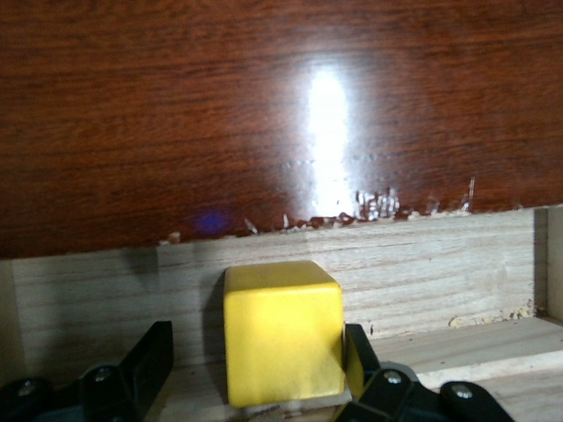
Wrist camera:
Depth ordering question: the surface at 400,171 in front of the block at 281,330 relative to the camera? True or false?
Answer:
true
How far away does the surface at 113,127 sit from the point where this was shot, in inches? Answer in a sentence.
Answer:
Relative to the camera, the surface at 113,127 sits at a depth of 3.6 in.
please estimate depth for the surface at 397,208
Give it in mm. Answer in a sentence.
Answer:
The surface at 397,208 lies at roughly 102 mm from the camera.
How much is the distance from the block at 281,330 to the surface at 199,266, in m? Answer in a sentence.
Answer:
The Euclidean distance from the block at 281,330 to the surface at 199,266 measures 0.063 m.
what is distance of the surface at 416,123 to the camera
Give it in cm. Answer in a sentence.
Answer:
From the lens, the surface at 416,123 is about 10.2 cm away.
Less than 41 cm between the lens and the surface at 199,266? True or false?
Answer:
true
